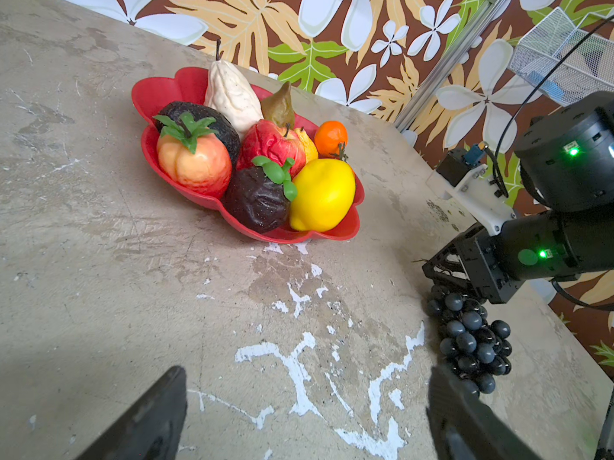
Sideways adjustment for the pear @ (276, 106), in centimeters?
Looks like 3.4 cm to the left.
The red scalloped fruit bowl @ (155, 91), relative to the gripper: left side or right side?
Looks like left.
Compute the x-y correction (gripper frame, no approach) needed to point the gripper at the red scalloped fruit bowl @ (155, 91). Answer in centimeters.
The gripper should go 14.3 cm to the left and 6.5 cm up.
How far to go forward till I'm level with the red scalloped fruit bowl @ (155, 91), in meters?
It's 0.242 m.
